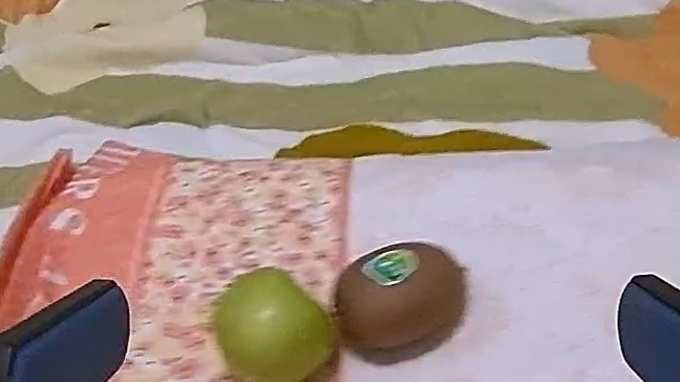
(1) For a two-finger grasp, how wide is the green apple @ column 273, row 333? [inches] A rough figure will do. Digits only.
Solution: 2
(2) Check whether the width of the brown kiwi is under 4 in.
Solution: yes
(3) Give me the depth of the green apple @ column 273, row 333. [inches] A rough figure will do. Digits only.
Solution: 12
